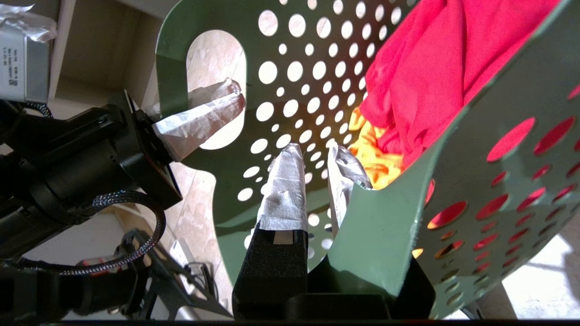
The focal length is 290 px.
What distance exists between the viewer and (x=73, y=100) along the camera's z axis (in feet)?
5.300

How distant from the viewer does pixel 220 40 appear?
1.341 meters

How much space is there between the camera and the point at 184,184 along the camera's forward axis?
4.564ft
